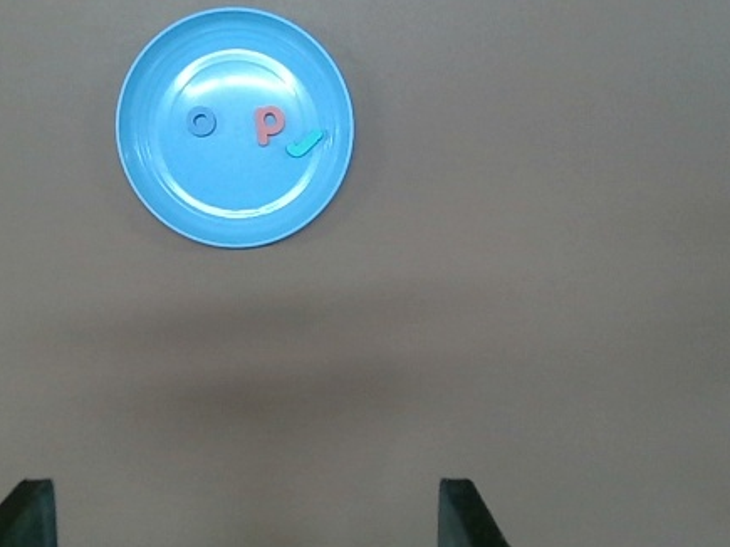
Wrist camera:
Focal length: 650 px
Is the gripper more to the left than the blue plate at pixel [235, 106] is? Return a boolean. false
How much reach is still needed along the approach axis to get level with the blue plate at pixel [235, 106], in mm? 408 millimeters
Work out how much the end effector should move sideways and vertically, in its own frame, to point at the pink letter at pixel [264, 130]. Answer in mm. 13 millimeters to the left; 128 millimeters up
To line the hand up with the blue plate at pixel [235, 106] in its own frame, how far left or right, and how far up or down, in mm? 37 millimeters to the left; 148 millimeters up
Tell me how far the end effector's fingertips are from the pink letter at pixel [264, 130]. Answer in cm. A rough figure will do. 43 centimeters
